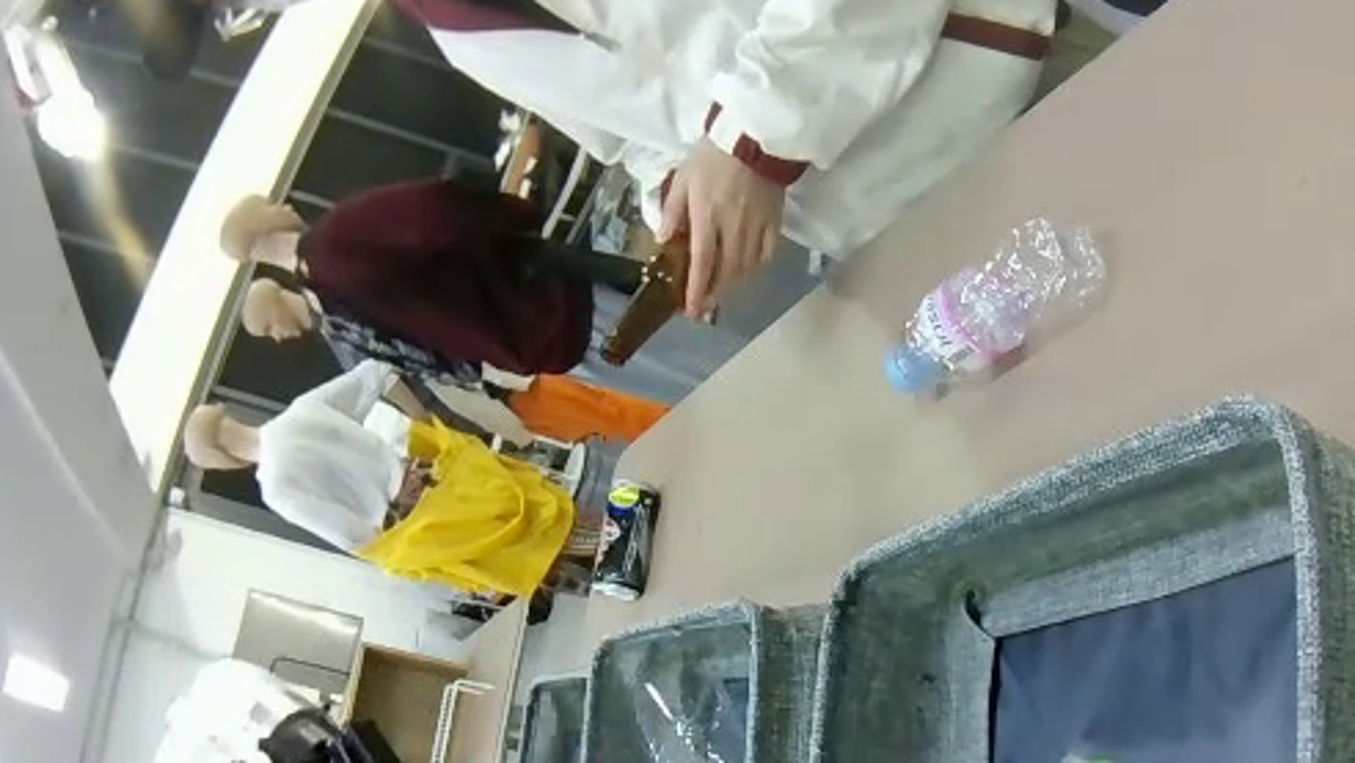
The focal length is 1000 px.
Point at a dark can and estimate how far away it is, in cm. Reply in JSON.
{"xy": [621, 535], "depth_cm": 112.1}
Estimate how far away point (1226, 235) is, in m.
0.433
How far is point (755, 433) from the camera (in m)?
0.922
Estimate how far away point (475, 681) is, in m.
2.504
